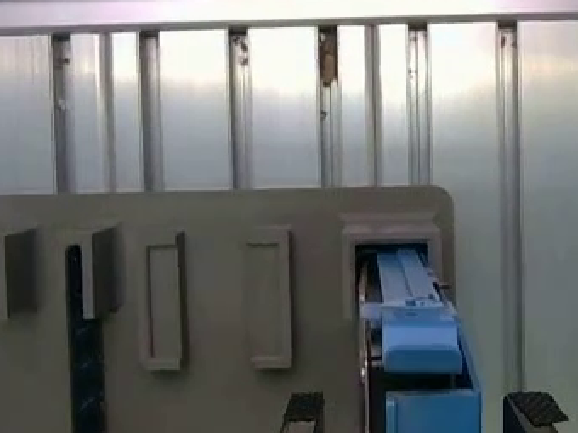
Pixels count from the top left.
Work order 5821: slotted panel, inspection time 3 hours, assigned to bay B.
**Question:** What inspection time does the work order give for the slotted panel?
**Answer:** 3 hours

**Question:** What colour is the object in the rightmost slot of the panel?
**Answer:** The object in the rightmost slot is blue.

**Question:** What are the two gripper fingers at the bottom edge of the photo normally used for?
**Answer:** They are used for grasping and holding objects.

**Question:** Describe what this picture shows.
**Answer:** A grey panel with a row of raised rectangular slots stands in front of a ridged metallic surface, with a blue object at the rightmost slot and gripper fingertips at the bottom edge.

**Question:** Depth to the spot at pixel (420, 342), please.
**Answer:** About 5.5 inches

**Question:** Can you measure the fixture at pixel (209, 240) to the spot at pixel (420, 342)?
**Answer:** About 6.8 inches

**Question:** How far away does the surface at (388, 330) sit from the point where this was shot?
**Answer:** About 5.7 inches

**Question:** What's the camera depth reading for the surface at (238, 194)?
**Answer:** About 11.8 inches

